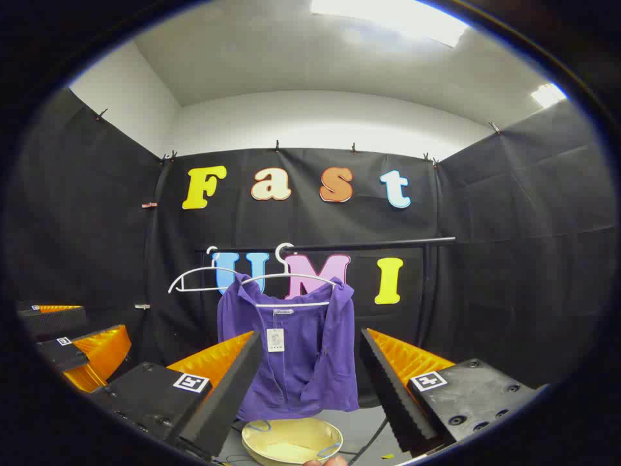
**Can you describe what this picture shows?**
A robot gripper's two jaws face a purple garment on a white hanger, with a pale yellow basin below and colourful letters on a black cloth backdrop.

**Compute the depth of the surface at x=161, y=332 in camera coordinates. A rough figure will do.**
890 mm

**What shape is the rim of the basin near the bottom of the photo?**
Its rim is round, looking like an oval from this angle.

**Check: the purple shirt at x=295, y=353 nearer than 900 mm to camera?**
Yes

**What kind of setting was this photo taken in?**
It is an indoor space enclosed by black cloth, with a white wall and ceiling lights above.

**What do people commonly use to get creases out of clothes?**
An iron

